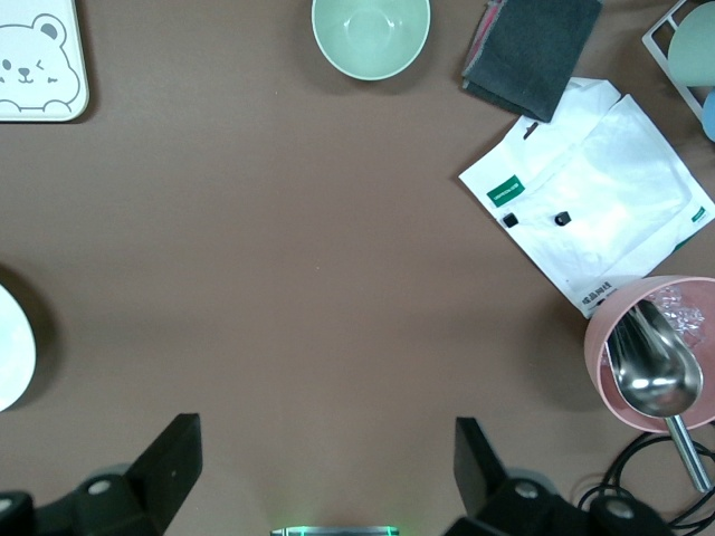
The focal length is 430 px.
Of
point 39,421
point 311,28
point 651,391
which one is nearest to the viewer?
point 311,28

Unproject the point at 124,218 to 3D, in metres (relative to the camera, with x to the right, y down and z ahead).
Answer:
(-0.289, -0.063, 0.527)

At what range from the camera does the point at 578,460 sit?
0.634 metres

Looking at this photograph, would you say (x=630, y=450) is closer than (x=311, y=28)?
No

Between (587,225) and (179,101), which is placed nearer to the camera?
(179,101)

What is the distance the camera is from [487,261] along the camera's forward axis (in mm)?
553

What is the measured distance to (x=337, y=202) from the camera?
529 millimetres

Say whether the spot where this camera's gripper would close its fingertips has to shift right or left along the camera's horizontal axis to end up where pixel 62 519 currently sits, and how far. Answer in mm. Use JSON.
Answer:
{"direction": "left", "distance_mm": 57}

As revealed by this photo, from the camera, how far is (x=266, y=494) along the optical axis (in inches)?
25.00

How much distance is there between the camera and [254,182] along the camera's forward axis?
20.46 inches

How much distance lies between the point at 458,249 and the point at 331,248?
16.1 centimetres

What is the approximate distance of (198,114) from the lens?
498 mm

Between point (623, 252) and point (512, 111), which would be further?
point (623, 252)

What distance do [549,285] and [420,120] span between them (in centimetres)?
26.9

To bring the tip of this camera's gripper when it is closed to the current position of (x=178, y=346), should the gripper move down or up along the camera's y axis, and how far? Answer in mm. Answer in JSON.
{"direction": "down", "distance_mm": 42}

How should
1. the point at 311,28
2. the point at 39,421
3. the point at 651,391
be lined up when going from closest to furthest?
the point at 311,28 < the point at 651,391 < the point at 39,421

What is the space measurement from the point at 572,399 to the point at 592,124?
0.370m

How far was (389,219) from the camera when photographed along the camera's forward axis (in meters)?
0.536

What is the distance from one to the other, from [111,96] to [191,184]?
130mm

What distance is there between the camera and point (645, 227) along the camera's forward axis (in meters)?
0.541

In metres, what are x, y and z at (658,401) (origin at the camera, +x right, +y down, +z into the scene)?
(0.359, 0.158, 0.515)

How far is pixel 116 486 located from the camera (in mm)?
108

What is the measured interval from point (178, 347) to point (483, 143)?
0.468 metres

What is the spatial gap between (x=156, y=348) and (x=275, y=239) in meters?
0.221

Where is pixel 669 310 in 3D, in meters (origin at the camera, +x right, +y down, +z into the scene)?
(0.394, 0.053, 0.546)

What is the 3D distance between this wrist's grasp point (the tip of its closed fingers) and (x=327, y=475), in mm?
525

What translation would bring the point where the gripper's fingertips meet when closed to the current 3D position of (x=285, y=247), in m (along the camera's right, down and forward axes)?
(-0.083, -0.088, 0.377)
